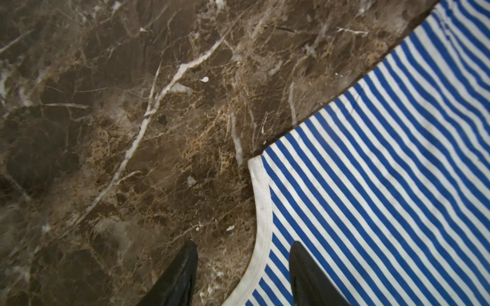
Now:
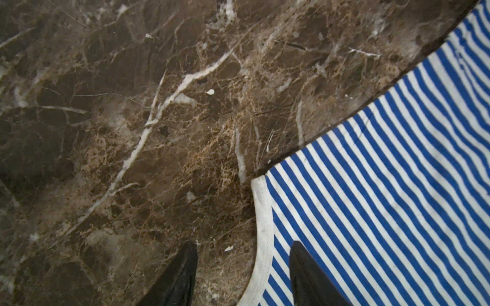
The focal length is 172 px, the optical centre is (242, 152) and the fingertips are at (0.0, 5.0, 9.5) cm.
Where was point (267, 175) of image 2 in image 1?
[263, 155]
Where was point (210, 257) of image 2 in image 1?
[213, 237]
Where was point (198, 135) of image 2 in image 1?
[195, 122]
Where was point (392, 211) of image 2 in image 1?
[386, 182]
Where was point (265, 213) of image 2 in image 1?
[263, 191]
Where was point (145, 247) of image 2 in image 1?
[150, 232]
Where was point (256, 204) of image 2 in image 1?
[254, 183]
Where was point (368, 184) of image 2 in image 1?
[362, 158]
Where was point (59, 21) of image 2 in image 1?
[57, 21]
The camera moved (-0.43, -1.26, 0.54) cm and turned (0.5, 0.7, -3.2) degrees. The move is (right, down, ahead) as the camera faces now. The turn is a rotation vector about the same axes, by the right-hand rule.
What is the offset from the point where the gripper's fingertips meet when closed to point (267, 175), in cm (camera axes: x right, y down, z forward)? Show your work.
Same point in image 1: (263, 155)
Lens distortion: small
With the camera's turn undone = (263, 155) rotated by (-0.5, -0.7, 3.2) degrees = (261, 158)
Disparity in y = 158 - 175 = -17 px
Pixels from centre = 158 - 152 = 6 px
Depth = (focal length * move down - pixels from centre * move ahead) / disparity = (172 * (-1.26) - 6 * 0.54) / (-17) = (-216.72 - 3.24) / (-17) = -219.96 / (-17) = 12.9 cm
Right of the camera = (x - centre x) * depth / focal length = (267 - 242) * 12.9 / 172 = 1.9 cm
Down from the camera = (y - centre y) * depth / focal length = (175 - 152) * 12.9 / 172 = 1.7 cm
Offset = (right, down, depth) - fingertips = (1.9, 1.7, 12.9) - (0.0, 5.0, 9.5) = (1.9, -3.3, 3.4) cm
If I closed now, would that point be between the fingertips? no
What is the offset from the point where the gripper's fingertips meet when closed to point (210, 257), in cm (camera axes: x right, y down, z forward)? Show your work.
Same point in image 1: (213, 237)
Lens distortion: small
With the camera's turn undone = (213, 237) rotated by (-0.5, -0.7, 3.2) degrees = (206, 237)
Disparity in y = 237 - 257 = -20 px
Pixels from centre = 237 - 152 = 85 px
Depth = (focal length * move down - pixels from centre * move ahead) / disparity = (172 * (-1.26) - 85 * 0.54) / (-20) = (-216.72 - 45.9) / (-20) = -262.62 / (-20) = 13.1 cm
Right of the camera: about -2.5 cm
Down from the camera: about 7.5 cm
Offset = (right, down, depth) - fingertips = (-2.5, 7.5, 13.1) - (0.0, 5.0, 9.5) = (-2.5, 2.5, 3.6) cm
If I closed now, would that point be between the fingertips? no
